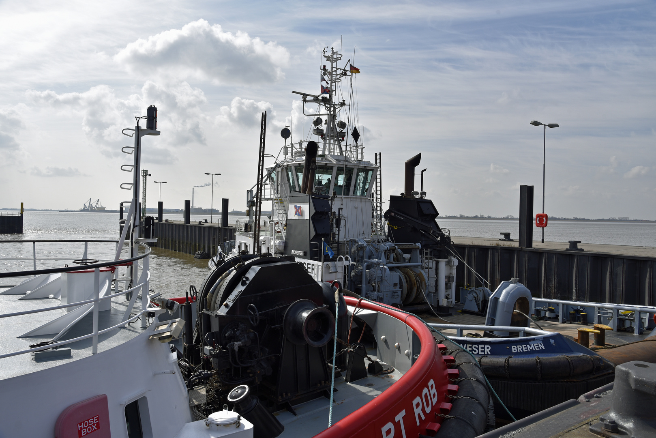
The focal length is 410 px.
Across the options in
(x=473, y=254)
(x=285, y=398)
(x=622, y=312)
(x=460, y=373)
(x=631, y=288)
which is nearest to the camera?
(x=285, y=398)

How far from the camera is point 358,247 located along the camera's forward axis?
13.2 meters

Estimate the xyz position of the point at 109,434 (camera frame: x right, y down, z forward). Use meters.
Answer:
(-1.61, 1.59, 3.04)

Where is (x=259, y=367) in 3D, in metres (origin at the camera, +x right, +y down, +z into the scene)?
(-0.78, 1.69, 4.69)

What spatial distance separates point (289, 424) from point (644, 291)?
614 inches

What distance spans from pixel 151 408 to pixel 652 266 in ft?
56.2

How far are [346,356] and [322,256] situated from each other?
19.6 ft

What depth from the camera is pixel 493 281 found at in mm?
19547

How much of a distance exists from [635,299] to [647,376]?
1631cm

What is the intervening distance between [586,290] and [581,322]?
20.5 ft

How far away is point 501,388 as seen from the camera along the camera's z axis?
6938 millimetres

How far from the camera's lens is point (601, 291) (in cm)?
1606

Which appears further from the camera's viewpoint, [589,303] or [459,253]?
[459,253]

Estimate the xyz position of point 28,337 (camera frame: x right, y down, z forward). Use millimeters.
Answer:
(-2803, 1107, 3867)

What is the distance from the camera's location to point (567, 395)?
261 inches

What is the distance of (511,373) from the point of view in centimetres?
689

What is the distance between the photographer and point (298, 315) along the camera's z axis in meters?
4.83

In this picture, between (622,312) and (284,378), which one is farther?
(622,312)

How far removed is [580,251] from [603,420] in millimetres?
17198

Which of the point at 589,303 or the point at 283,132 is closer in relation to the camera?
the point at 589,303

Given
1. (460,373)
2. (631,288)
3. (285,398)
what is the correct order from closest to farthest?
(285,398)
(460,373)
(631,288)

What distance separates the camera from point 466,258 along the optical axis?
20203mm

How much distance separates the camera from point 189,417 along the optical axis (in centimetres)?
399
